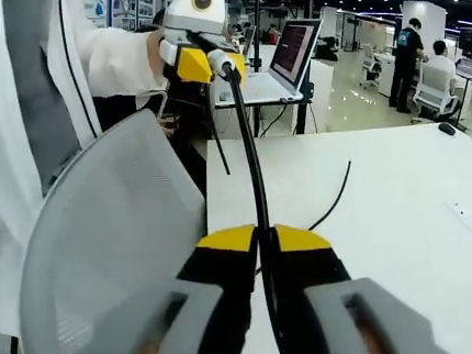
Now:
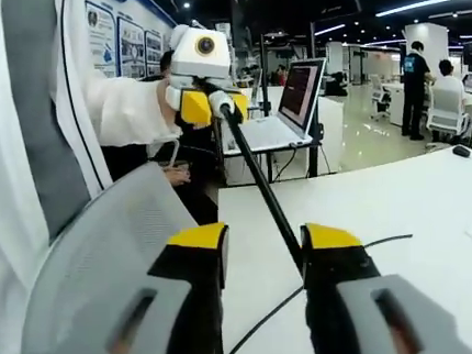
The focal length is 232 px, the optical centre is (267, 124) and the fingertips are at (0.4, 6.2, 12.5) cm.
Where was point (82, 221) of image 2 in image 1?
[75, 171]
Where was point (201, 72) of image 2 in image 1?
[195, 26]
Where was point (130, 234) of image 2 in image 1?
[122, 184]
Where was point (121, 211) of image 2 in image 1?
[113, 160]
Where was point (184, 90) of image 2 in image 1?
[182, 47]
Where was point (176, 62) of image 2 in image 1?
[171, 15]
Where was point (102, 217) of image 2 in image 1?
[95, 167]
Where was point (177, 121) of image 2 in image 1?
[165, 74]
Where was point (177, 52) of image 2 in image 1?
[172, 5]
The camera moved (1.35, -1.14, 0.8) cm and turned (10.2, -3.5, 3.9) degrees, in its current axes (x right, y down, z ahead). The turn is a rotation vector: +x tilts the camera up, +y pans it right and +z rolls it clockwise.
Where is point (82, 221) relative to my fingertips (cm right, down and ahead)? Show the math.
Same point in image 1: (75, 171)
Lens distortion: too large to triangulate
Depth by eye ≈ 19.1 cm
Right of the camera ≈ -21.9 cm
Down from the camera ≈ 11.5 cm
From the fingertips = (right, down, depth) − fingertips = (-21.9, 11.5, 19.1) − (0.4, 6.2, 12.5) = (-22.3, 5.3, 6.6) cm
Is that point where the fingertips would close? no
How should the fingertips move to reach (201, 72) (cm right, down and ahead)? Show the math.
Same point in image 1: (195, 26)
Lens distortion: too large to triangulate
Depth by eye ≈ 28.6 cm
Right of the camera ≈ -8.6 cm
Down from the camera ≈ -6.8 cm
From the fingertips = (right, down, depth) − fingertips = (-8.6, -6.8, 28.6) − (0.4, 6.2, 12.5) = (-9.0, -13.0, 16.1) cm
Is that point where the fingertips would close? no
